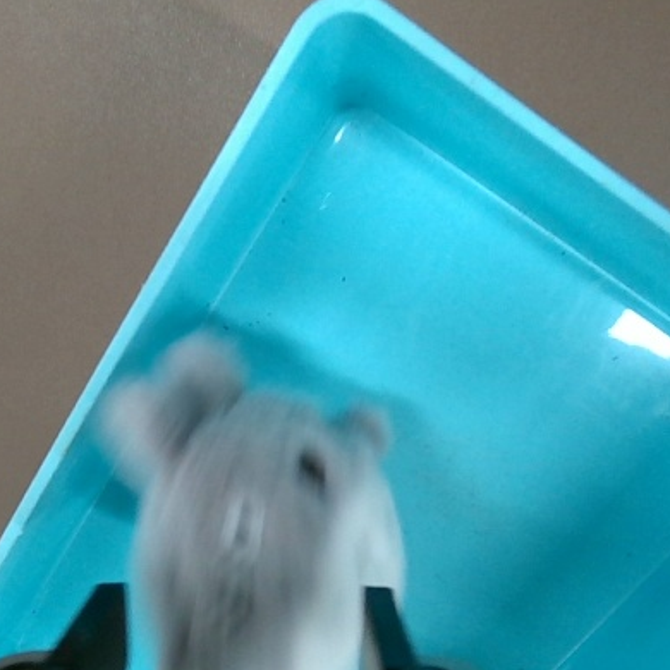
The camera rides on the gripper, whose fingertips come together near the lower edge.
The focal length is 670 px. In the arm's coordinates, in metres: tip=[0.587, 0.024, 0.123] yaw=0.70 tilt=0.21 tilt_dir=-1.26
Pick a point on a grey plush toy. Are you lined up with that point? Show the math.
Grey plush toy: at (253, 538)
Going straight down, the gripper lands at: (249, 606)
Error right in the picture ≈ 0.001 m
Error up in the picture ≈ 0.017 m
Picture right, in the arm's axes = (cos(yaw), sin(yaw)) = (cos(0.70), sin(0.70)) = (0.765, 0.644)
Picture up, in the arm's axes = (-sin(yaw), cos(yaw)) = (-0.644, 0.765)
Move = error right × picture right + error up × picture up = 0.001 × (0.765, 0.644) + 0.017 × (-0.644, 0.765) = (-0.010, 0.014) m
Goal = tip + move = (0.587, 0.024) + (-0.010, 0.014) = (0.577, 0.038) m
Distance to move = √((-0.010)² + 0.014²) = 0.017 m
Lined up (within 0.02 m)? 0.017 < 0.02, so yes
